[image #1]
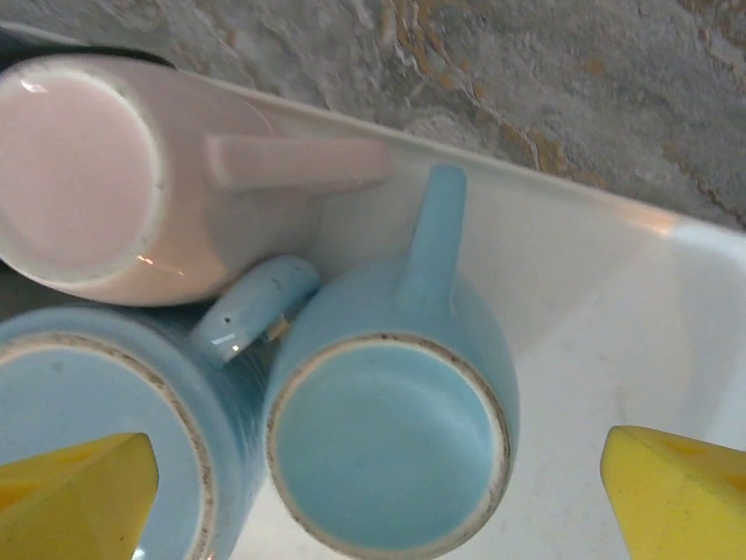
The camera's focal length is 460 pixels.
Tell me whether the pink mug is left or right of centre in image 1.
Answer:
left
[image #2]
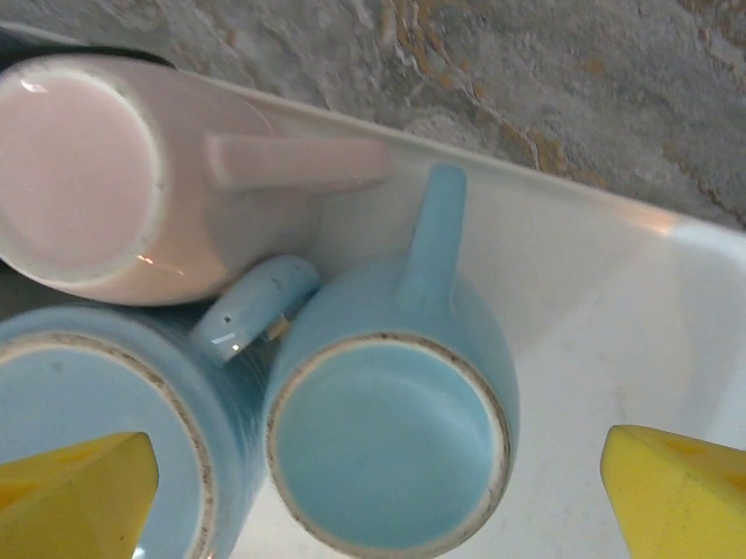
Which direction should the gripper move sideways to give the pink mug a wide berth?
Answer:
right
